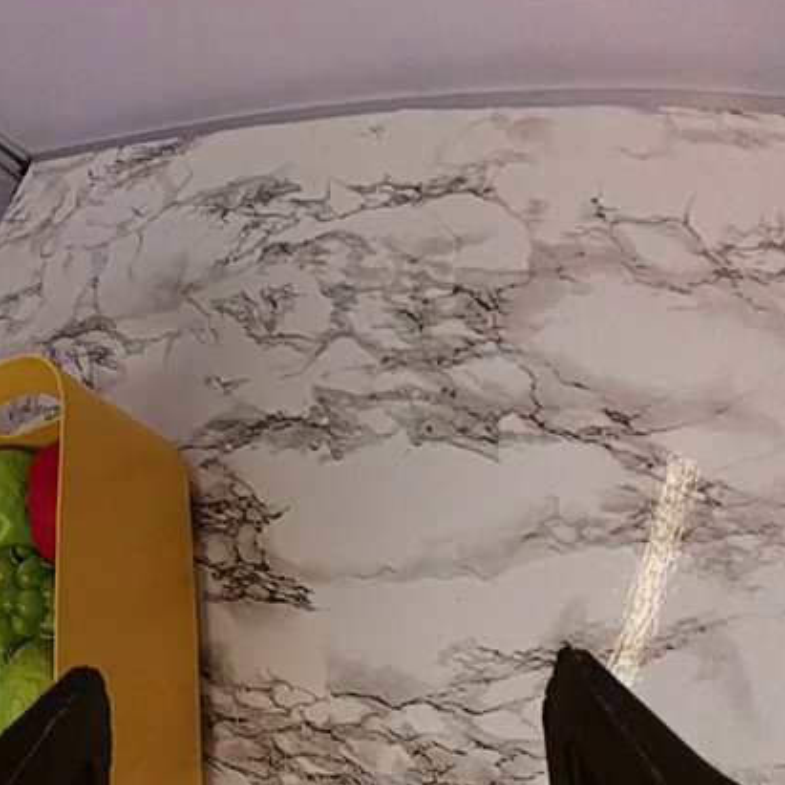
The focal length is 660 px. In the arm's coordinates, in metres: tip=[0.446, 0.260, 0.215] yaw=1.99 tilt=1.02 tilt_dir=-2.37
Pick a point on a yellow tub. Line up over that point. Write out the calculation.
Yellow tub: pixel (125, 589)
Going straight down, the gripper lands at: (554, 672)
Error right in the picture: about -0.182 m
Error up in the picture: about 0.045 m
Picture right, in the arm's axes = (cos(yaw), sin(yaw)) = (cos(1.99), sin(1.99)) = (-0.407, 0.913)
Picture up, in the arm's axes = (-sin(yaw), cos(yaw)) = (-0.913, -0.407)
Move = error right * picture right + error up * picture up = -0.182 * (-0.407, 0.913) + 0.045 * (-0.913, -0.407) = (0.033, -0.184) m
Target = tip + move = (0.446, 0.260) + (0.033, -0.184) = (0.479, 0.076) m
Length of the move = sqrt(0.033^2 + (-0.184)^2) = 0.187 m
Lined up already (within 0.02 m)? 0.187 >= 0.02, so no
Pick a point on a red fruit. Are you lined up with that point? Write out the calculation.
Red fruit: pixel (39, 526)
Going straight down, the gripper lands at: (554, 672)
Error right in the picture: about -0.263 m
Error up in the picture: about 0.085 m
Picture right, in the arm's axes = (cos(yaw), sin(yaw)) = (cos(1.99), sin(1.99)) = (-0.407, 0.913)
Picture up, in the arm's axes = (-sin(yaw), cos(yaw)) = (-0.913, -0.407)
Move = error right * picture right + error up * picture up = -0.263 * (-0.407, 0.913) + 0.085 * (-0.913, -0.407) = (0.029, -0.275) m
Target = tip + move = (0.446, 0.260) + (0.029, -0.275) = (0.475, -0.015) m
Length of the move = sqrt(0.029^2 + (-0.275)^2) = 0.277 m
Lined up (within 0.02 m)? 0.277 >= 0.02, so no
